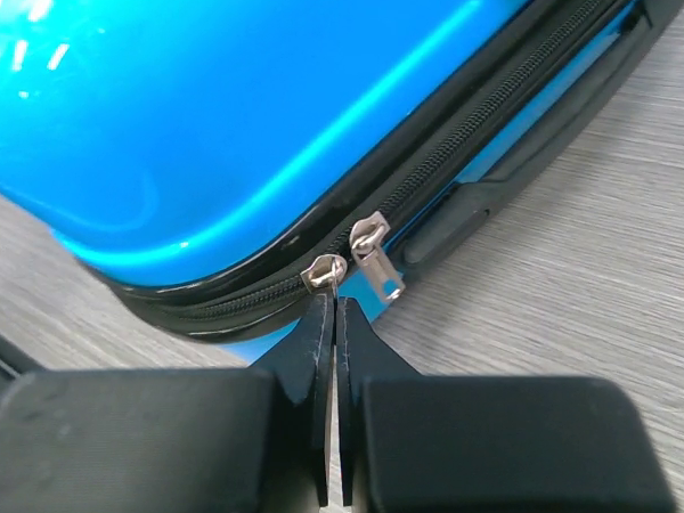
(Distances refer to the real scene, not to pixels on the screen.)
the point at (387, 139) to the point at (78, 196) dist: 9.4 centimeters.
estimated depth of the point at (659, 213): 25.2 centimeters.
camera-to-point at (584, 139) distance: 28.5 centimeters.
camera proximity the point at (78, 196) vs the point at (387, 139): The point at (78, 196).
